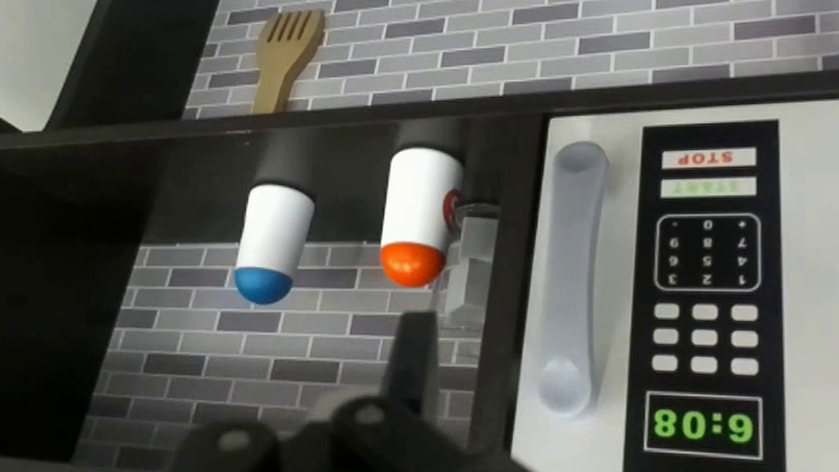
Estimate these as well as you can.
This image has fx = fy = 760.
If a cover slid in from the right edge of the image, would the blue-capped bottle located at (275, 230) be hidden after or before the orange-capped bottle located at (417, 199)?
A. before
B. after

B. after

Held up as a printed transparency and seen from its reverse side, which side of the blue-capped bottle located at (275, 230) would the orange-capped bottle located at (417, 199) be on, right or left?
A. left
B. right

A. left

